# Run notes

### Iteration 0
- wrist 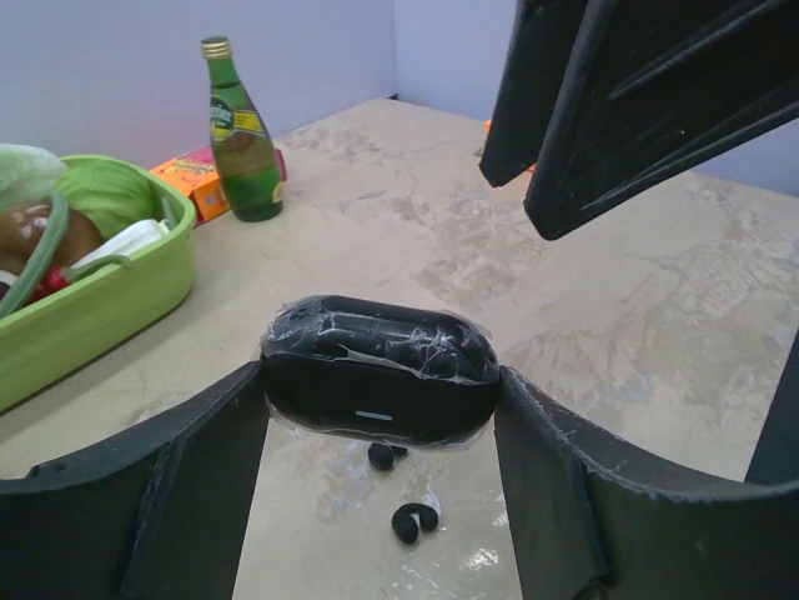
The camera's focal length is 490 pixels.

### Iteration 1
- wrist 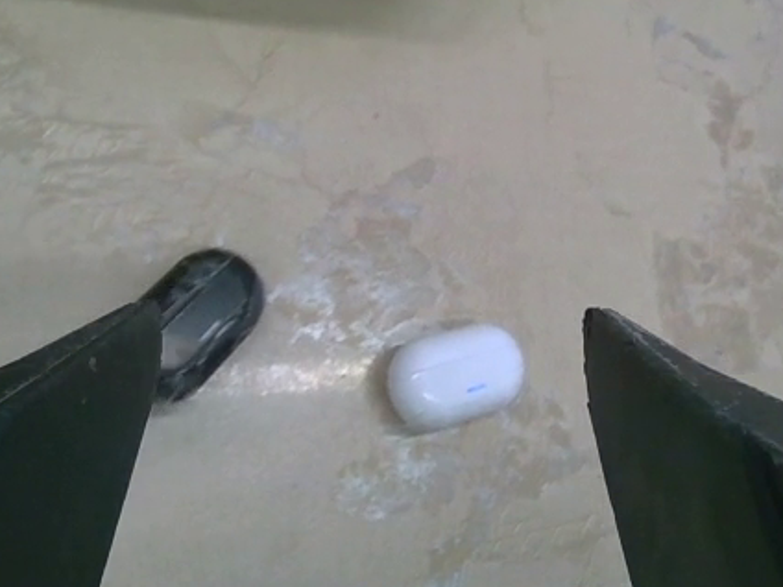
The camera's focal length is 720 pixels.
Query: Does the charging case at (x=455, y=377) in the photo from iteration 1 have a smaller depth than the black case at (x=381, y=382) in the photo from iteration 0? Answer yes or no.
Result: no
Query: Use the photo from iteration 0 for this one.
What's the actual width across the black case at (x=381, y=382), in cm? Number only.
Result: 3.7
